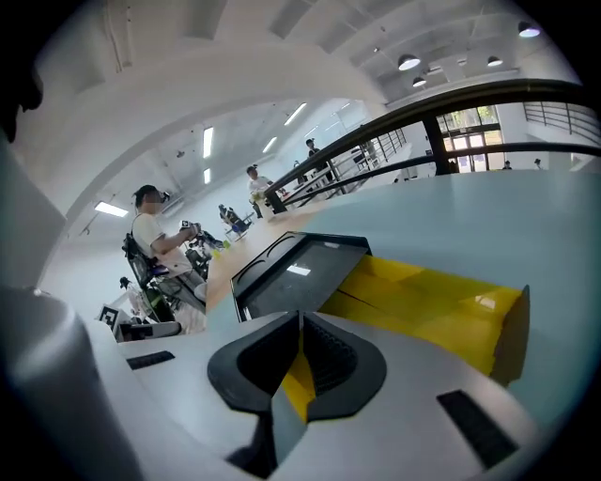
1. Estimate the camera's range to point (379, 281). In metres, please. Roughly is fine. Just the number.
0.20
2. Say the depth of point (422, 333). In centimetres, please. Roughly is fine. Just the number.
11
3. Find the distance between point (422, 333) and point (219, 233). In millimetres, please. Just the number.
5803
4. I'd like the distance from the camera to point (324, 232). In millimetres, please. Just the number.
464
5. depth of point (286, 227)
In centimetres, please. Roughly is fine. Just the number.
76
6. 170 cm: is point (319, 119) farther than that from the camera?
Yes
